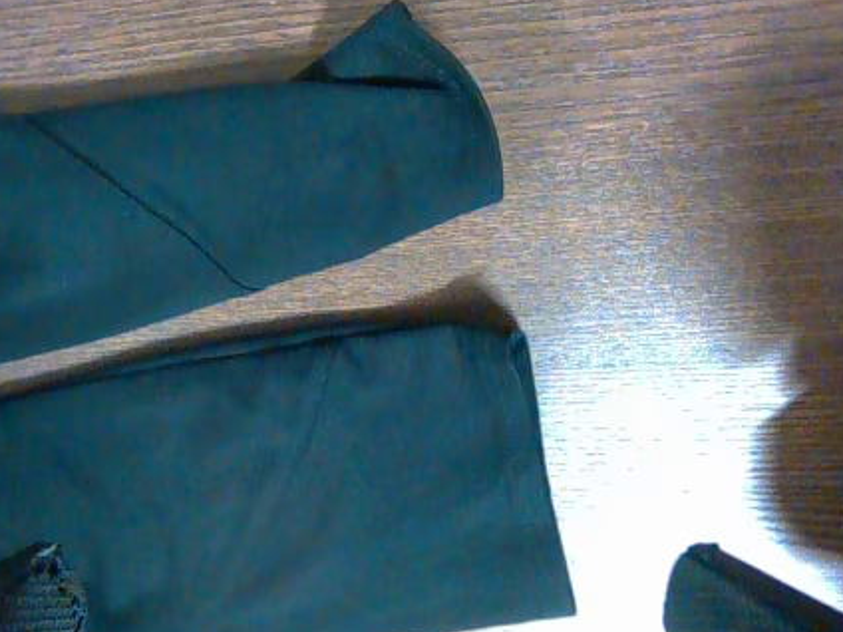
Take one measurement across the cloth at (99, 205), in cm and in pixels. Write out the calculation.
Actual size ≈ 7.8 cm
Endpoints: (76, 110), (129, 328)
Size in pixels = √((129 − 76)² + (328 − 110)²) = 224 px
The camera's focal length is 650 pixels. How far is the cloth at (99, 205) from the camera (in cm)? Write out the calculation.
Distance = focal length × actual size / size in pixels = 650 × 7.8 / 224 = 22.6 cm
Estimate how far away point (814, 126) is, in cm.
20.1
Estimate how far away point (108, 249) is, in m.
0.23
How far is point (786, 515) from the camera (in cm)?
23.9
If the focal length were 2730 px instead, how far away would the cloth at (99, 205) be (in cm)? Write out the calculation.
Distance = focal length × actual size / size in pixels = 2730 × 7.8 / 224 = 95.1 cm
